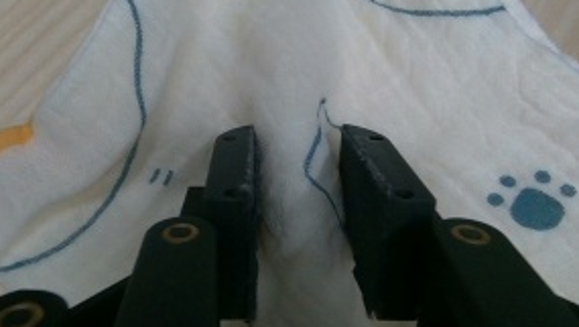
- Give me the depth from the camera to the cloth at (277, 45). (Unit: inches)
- About 4.0 in
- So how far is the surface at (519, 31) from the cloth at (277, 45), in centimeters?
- About 7.4 cm
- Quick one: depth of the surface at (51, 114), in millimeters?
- About 101 mm
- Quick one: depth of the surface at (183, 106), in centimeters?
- About 10.1 cm
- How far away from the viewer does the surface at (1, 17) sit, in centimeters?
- About 12.3 cm
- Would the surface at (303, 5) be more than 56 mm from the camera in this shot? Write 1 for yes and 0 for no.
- 1
